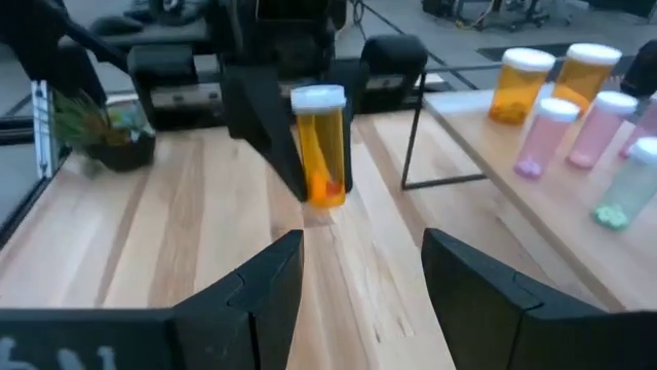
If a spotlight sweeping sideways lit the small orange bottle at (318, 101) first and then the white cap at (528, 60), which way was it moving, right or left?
Right
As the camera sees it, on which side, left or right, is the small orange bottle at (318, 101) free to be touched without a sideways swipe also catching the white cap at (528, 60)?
Left
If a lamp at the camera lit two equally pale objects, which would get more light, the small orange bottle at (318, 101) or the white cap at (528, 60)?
The small orange bottle
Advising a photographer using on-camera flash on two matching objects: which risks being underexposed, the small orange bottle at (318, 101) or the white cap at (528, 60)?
The white cap
